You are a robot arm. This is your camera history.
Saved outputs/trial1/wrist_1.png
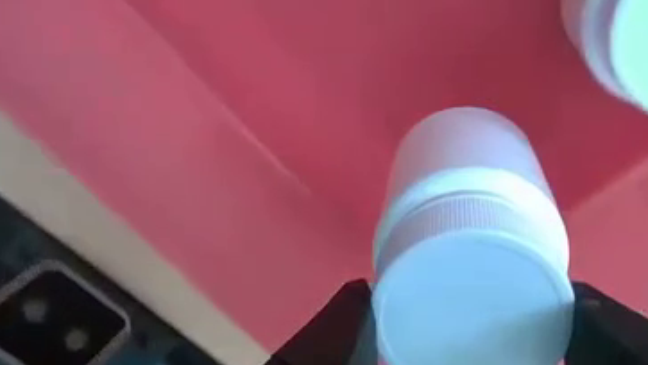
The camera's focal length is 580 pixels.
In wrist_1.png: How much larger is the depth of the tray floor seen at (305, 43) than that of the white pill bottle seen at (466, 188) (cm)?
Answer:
9.8
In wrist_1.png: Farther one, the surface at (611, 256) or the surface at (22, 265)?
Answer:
surface at (22, 265)
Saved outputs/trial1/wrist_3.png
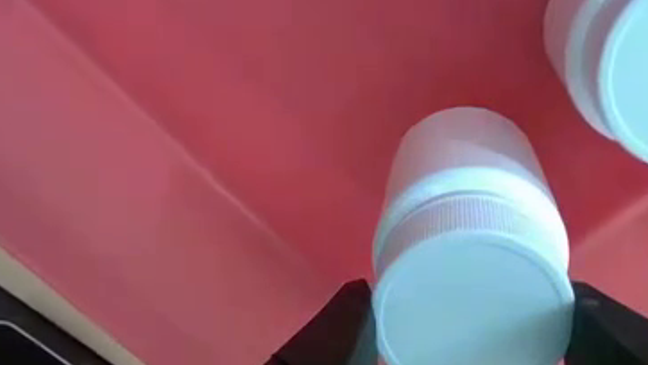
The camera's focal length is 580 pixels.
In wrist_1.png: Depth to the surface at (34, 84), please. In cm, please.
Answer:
16.8
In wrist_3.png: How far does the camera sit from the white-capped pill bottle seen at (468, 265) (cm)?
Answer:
9.3
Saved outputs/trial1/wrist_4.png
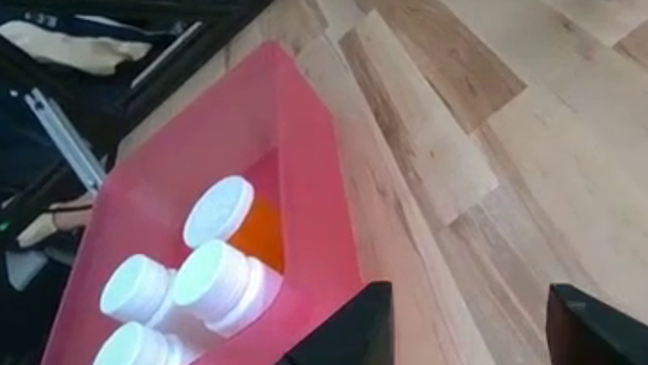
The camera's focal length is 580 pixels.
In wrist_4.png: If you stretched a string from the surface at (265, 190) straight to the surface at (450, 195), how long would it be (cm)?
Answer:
18.4
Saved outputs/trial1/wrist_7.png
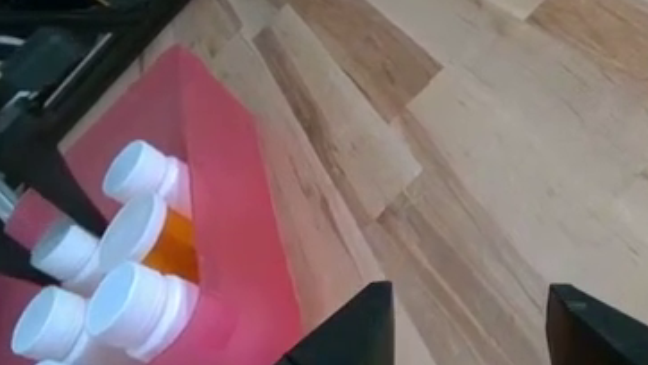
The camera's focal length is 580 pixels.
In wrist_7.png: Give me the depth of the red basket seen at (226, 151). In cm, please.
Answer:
35.3
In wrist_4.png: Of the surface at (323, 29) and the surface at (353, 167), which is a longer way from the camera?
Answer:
surface at (323, 29)
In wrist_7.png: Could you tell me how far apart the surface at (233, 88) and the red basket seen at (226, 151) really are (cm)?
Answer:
15.4
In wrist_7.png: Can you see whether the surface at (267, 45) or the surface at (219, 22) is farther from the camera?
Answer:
surface at (219, 22)
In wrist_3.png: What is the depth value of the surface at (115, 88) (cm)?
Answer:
20.3
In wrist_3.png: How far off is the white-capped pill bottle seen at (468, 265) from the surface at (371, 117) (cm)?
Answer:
9.7
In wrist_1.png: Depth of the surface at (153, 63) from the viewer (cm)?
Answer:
21.8
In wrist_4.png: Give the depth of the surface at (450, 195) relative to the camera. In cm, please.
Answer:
30.7
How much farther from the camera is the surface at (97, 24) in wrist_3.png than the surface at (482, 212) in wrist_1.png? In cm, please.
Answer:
10.1
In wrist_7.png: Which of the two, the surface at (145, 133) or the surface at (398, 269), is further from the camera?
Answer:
surface at (145, 133)
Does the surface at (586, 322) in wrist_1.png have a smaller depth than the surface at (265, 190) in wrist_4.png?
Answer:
Yes.
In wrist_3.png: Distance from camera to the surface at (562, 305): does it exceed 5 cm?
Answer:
Yes.
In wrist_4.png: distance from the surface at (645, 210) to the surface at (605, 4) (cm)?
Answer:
14.8
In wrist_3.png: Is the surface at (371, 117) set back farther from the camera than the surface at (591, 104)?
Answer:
Yes.
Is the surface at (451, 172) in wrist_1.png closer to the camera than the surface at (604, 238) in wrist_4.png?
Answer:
Yes.
